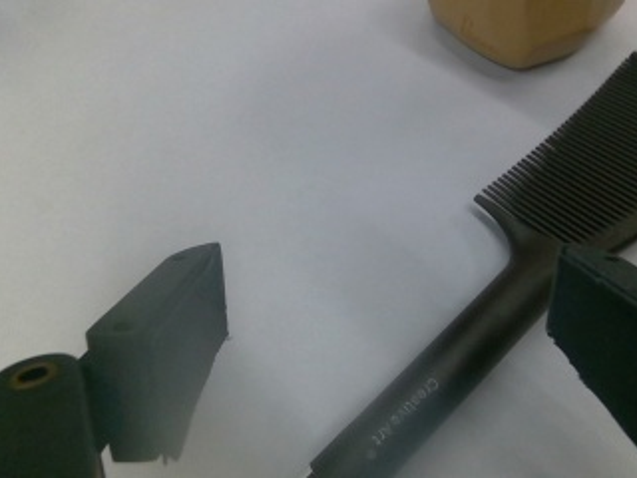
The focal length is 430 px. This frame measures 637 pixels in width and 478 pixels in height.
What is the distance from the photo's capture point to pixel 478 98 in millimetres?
184

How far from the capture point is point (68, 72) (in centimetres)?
24.6

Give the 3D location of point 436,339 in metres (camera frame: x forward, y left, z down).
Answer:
(0.140, -0.039, 0.033)

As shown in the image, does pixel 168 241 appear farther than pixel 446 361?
Yes

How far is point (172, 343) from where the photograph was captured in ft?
0.235

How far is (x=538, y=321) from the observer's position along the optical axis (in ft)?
0.467

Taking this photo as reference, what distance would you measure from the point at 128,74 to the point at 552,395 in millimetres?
245

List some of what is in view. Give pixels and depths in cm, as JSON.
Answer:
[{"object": "tan pot", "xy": [526, 30], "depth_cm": 16.5}, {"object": "table", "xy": [227, 150], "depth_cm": 20.1}, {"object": "black comb", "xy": [532, 261], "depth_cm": 14.0}]

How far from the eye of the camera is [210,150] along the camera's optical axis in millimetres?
203

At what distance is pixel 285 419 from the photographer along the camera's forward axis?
0.147m

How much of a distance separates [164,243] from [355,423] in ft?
0.354

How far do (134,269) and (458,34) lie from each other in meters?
0.176

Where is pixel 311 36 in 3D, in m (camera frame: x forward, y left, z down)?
(0.220, 0.003, -0.103)

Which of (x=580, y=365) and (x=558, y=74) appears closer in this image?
(x=580, y=365)

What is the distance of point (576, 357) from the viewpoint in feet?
0.277

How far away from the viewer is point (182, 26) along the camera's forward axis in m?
0.244

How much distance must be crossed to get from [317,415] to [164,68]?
0.623 feet

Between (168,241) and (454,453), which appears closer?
(454,453)
